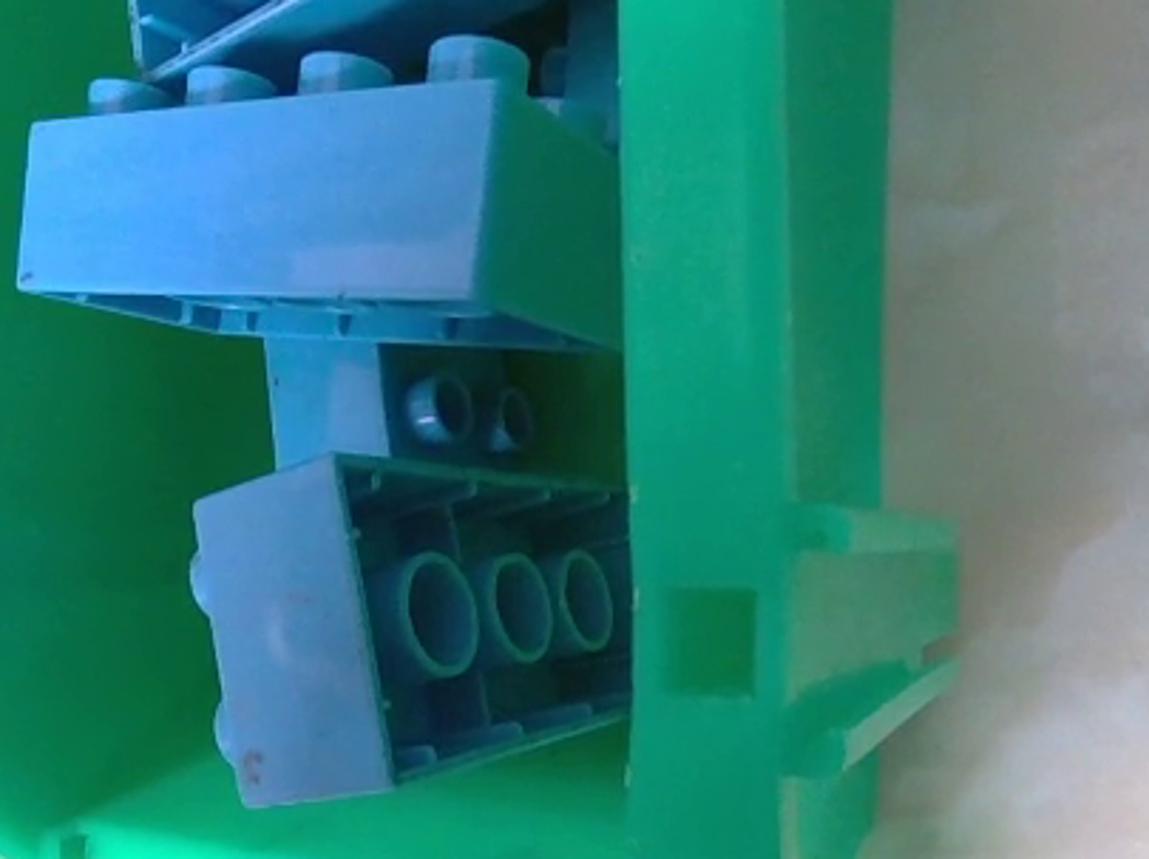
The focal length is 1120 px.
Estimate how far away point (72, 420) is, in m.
0.152
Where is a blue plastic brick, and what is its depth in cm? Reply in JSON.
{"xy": [415, 622], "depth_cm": 11.6}
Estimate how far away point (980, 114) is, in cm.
13.5
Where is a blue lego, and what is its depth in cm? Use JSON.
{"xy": [441, 211], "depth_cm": 9.6}
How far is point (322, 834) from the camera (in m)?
0.140
